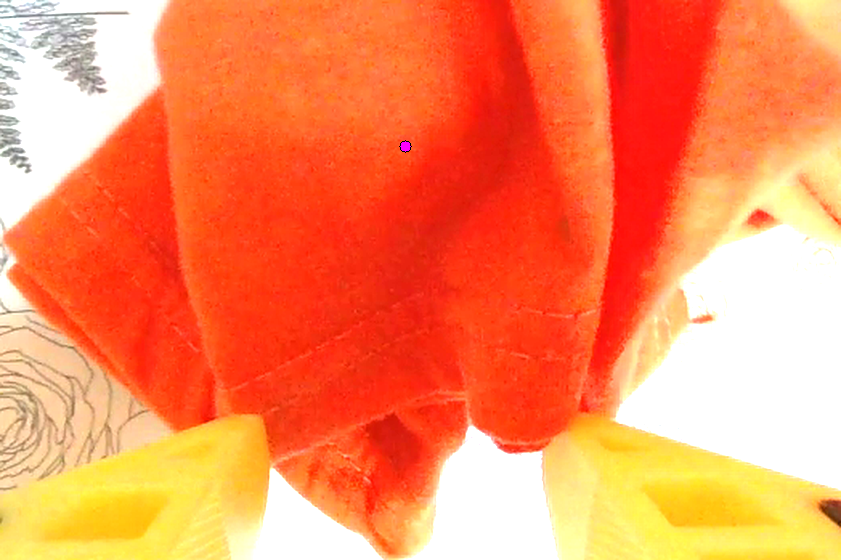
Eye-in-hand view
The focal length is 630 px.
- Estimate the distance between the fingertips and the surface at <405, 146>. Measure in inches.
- 2 in
